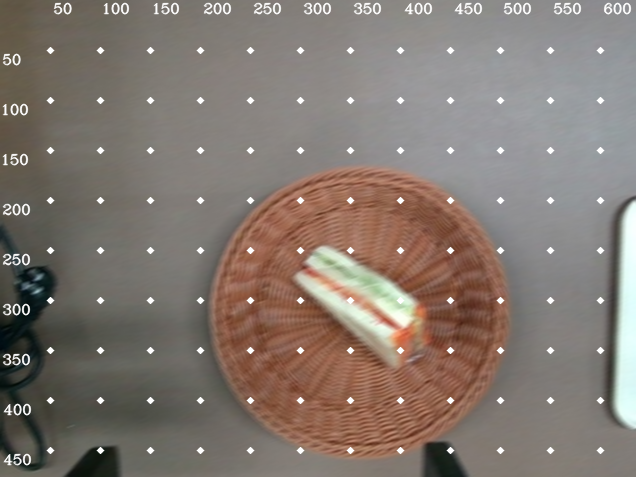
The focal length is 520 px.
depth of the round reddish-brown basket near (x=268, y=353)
562mm

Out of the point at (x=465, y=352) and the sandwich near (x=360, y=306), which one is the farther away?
the point at (x=465, y=352)

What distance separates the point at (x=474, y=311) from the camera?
536mm

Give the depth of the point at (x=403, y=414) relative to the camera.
543mm

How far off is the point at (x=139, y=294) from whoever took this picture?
575mm

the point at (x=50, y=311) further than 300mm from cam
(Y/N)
Y

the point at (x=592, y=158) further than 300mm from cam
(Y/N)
Y

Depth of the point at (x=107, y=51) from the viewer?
557mm

